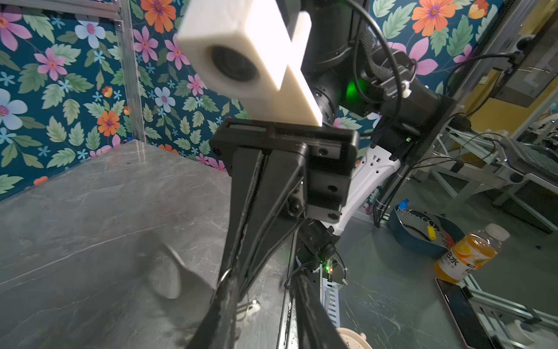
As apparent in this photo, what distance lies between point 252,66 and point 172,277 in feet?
1.565

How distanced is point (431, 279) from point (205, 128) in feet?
2.928

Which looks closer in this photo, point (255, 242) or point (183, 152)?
point (255, 242)

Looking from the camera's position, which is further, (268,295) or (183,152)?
(183,152)

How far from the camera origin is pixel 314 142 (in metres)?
0.124

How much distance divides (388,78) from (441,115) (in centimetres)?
18.9

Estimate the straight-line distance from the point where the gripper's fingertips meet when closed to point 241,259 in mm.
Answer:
18

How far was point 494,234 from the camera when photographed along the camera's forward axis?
496mm

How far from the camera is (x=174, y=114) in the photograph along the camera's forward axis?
77.3 cm

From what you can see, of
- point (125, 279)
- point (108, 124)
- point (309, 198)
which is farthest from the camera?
point (108, 124)

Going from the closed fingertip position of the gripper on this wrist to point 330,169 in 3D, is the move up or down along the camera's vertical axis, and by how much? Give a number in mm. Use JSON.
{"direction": "up", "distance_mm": 56}

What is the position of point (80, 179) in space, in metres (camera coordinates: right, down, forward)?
(-0.554, 0.007, 0.576)

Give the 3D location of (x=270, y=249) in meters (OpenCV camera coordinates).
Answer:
(0.002, 0.045, 0.127)

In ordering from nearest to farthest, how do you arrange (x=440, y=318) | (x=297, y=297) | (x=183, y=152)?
(x=297, y=297) → (x=440, y=318) → (x=183, y=152)

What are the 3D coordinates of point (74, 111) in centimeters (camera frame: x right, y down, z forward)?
(-58.6, -18.6, 59.1)

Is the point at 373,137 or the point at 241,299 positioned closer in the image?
the point at 241,299

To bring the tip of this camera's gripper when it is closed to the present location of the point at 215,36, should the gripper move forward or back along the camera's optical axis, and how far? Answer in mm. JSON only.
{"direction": "back", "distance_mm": 30}

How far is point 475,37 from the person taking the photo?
0.472 m

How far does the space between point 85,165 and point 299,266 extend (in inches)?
28.44

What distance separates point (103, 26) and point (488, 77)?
1075 millimetres

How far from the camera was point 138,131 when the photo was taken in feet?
2.701

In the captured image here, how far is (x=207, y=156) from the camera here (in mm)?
835

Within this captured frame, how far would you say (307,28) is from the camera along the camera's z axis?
93 mm

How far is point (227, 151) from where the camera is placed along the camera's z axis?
0.142 metres

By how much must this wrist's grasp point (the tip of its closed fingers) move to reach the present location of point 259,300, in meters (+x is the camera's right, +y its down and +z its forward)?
(-0.018, 0.206, 0.338)

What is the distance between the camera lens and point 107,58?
640 millimetres

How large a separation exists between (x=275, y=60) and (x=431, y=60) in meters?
0.659
